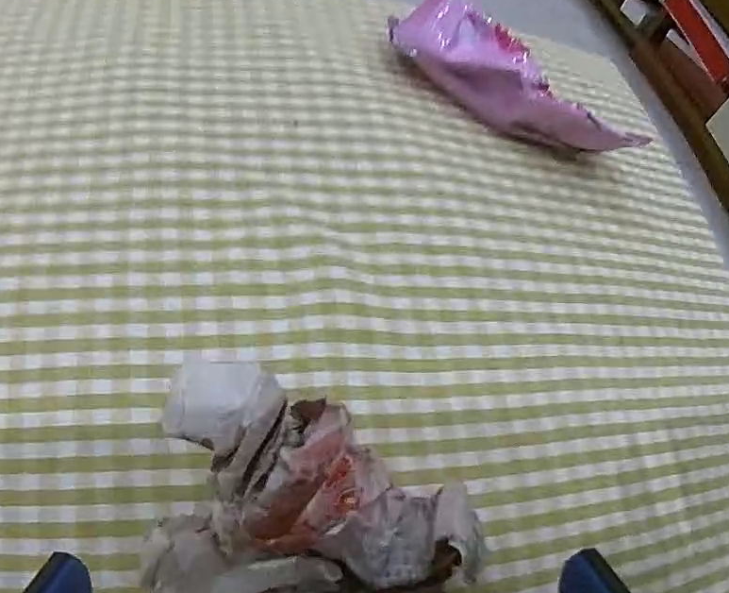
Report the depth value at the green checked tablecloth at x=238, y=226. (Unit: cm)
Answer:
Roughly 21.0 centimeters
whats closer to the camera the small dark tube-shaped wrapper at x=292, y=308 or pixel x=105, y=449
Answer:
No small dark tube-shaped wrapper visible
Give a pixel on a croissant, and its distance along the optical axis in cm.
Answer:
No croissant in this image
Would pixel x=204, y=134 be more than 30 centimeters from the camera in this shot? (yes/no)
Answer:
No
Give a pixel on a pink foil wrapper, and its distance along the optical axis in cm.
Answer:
x=506, y=75, 27.0 centimeters
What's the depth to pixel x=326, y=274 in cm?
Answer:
Roughly 20.9 centimeters
